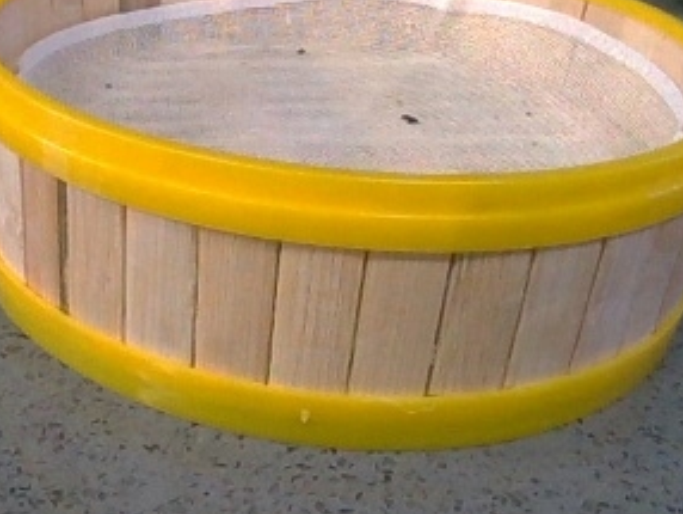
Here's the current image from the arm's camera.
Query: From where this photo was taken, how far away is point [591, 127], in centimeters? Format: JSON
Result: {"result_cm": 33}
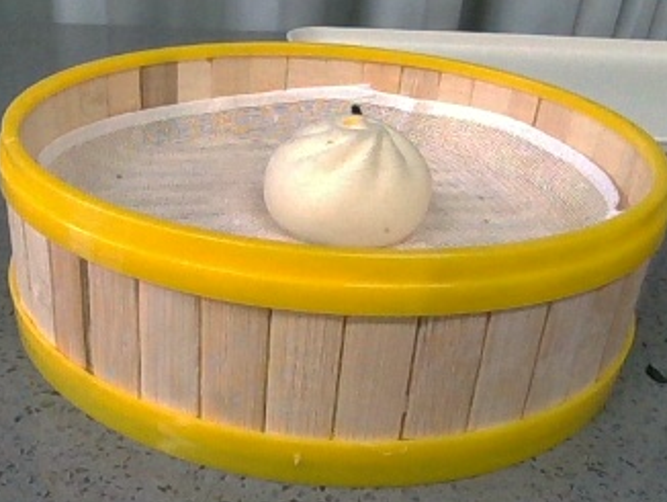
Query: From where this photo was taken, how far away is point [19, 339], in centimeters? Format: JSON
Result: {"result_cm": 26}
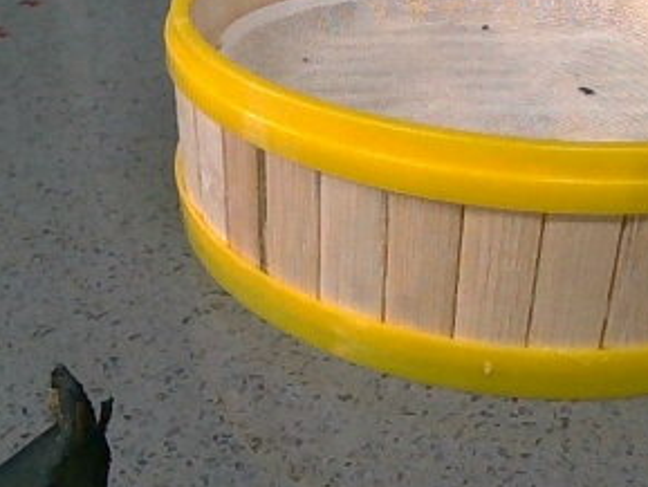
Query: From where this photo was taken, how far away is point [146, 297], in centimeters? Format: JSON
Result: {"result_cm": 25}
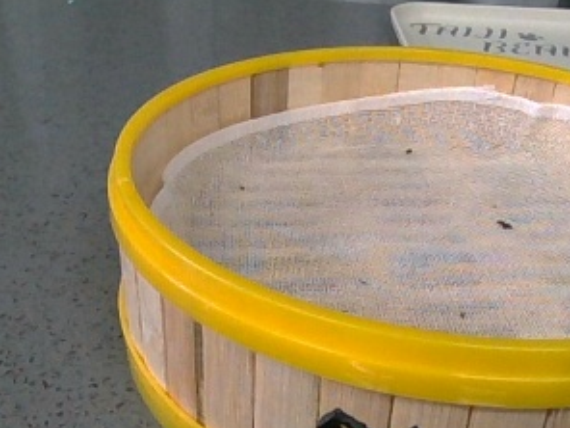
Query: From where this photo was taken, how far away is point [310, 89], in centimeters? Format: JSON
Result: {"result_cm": 34}
